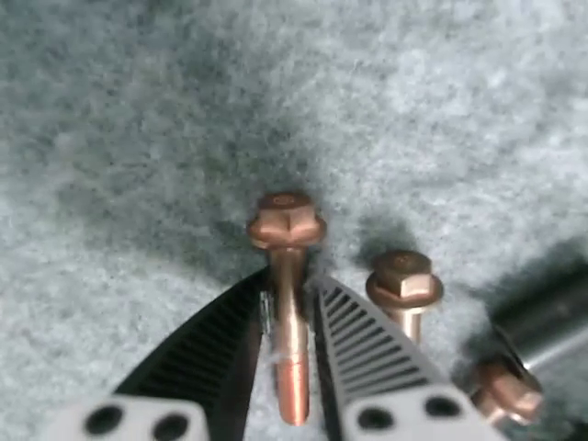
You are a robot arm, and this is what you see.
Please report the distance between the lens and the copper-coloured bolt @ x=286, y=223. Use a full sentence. The camera sees the copper-coloured bolt @ x=286, y=223 at a depth of 10.1 cm.
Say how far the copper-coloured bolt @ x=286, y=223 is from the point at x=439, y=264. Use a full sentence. In the real scene, the copper-coloured bolt @ x=286, y=223 and the point at x=439, y=264 are separated by 4.8 cm, point to point.
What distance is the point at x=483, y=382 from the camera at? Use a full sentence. From the viewpoint of this photo, the point at x=483, y=382 is 12.6 cm away.
